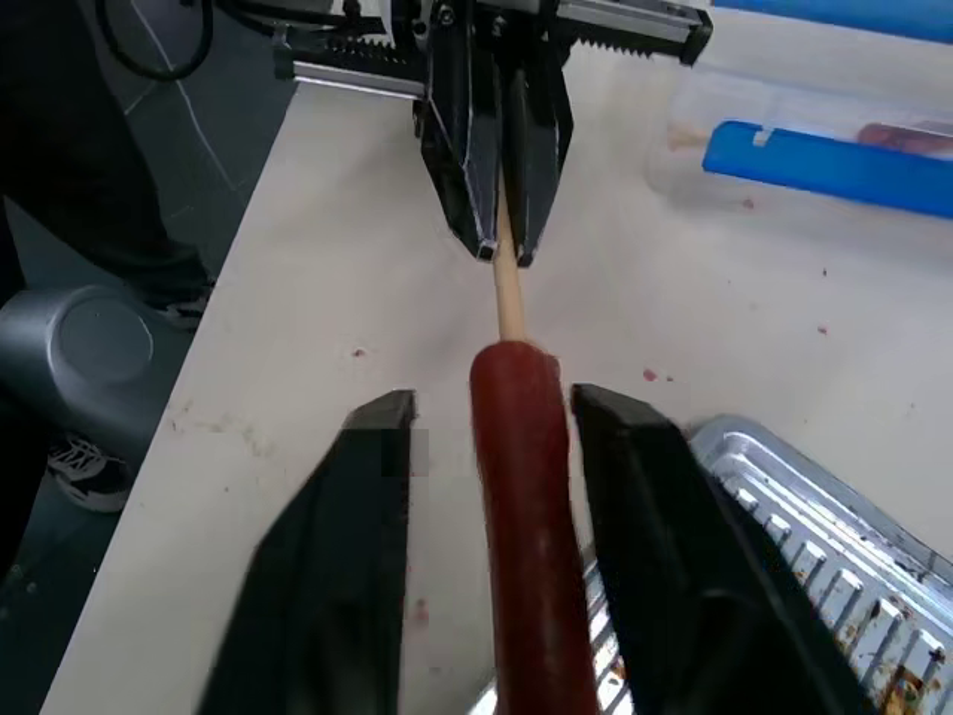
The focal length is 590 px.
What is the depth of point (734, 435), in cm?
19.1
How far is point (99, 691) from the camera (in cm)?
14.2
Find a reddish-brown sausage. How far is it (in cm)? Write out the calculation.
Pixel: (521, 492)
Edge pixels: (487, 534), (572, 526)
Size in pixels = sqrt((572 - 487)**2 + (534 - 526)**2) = 85 px
Actual size ~ 1.3 cm
Distance = focal length * actual size / size in pixels = 590 * 1.3 / 85 = 9.0 cm
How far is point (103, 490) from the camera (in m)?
0.954
